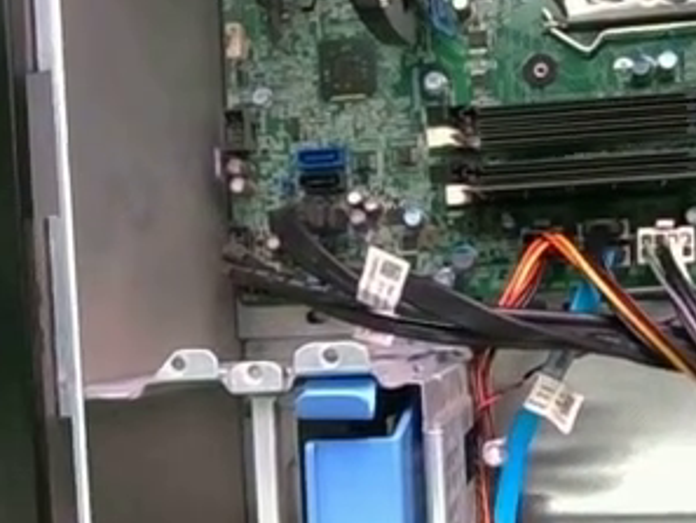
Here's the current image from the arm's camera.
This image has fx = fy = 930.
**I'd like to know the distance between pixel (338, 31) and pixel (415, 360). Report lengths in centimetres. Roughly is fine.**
The Euclidean distance from pixel (338, 31) to pixel (415, 360) measures 16 centimetres.

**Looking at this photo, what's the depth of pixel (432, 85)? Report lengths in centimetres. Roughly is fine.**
The estimated depth of pixel (432, 85) from the camera is 34 centimetres.

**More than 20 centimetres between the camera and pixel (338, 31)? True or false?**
True

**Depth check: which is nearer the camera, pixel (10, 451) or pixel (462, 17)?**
Between pixel (10, 451) and pixel (462, 17), the one more in the foreground is pixel (10, 451).

